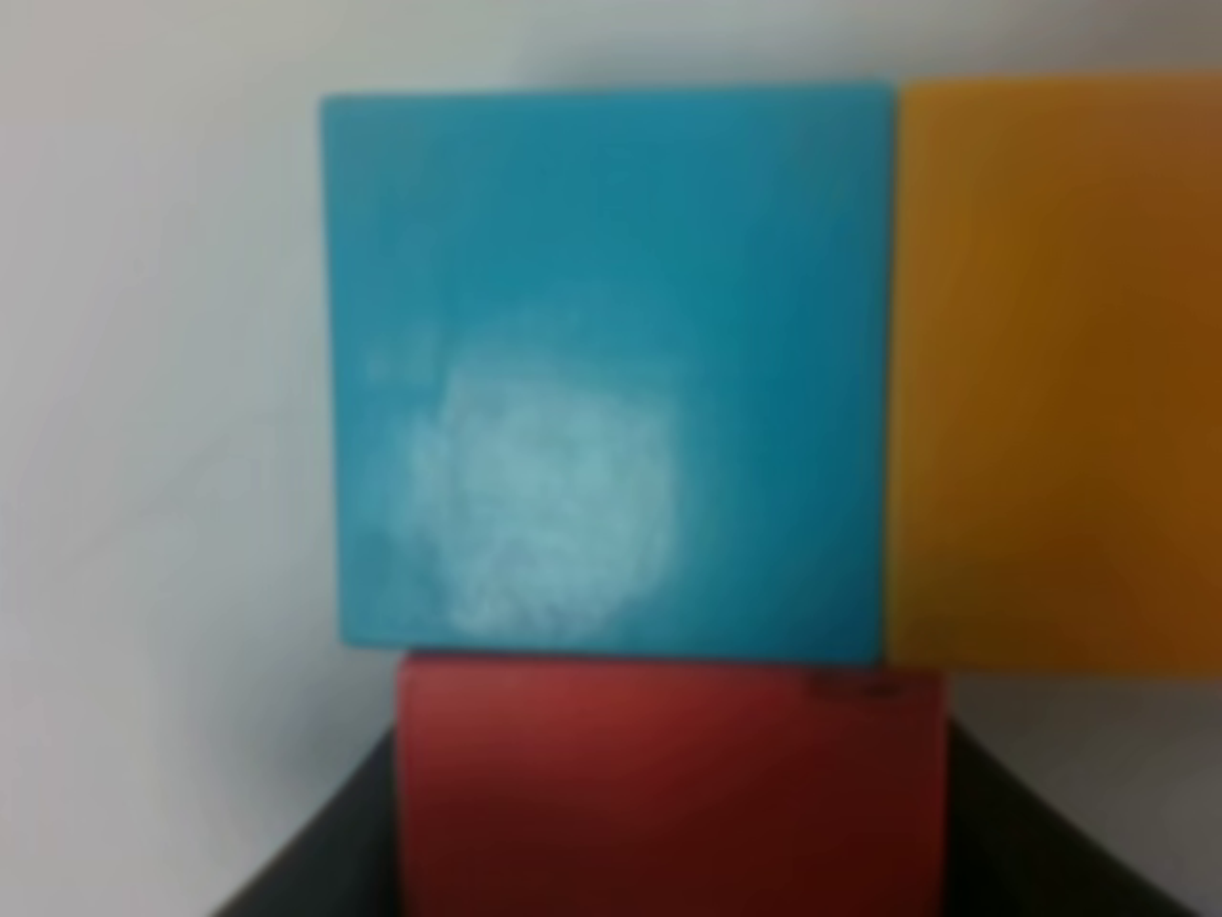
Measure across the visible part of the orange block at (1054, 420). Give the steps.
Real size ≈ 4.4 cm
Edges: (1054, 79), (1054, 671)
Apparent size = 671 - 79 = 592 px
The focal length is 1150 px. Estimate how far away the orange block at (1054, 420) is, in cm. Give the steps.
Depth = focal length · real size / apparent size = 1150 · 4.4 / 592 = 8.5 cm
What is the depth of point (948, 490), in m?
0.089
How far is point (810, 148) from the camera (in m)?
0.086
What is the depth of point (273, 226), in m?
0.136
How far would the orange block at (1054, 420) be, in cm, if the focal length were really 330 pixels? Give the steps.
Depth = focal length · real size / apparent size = 330 · 4.4 / 592 = 2.5 cm
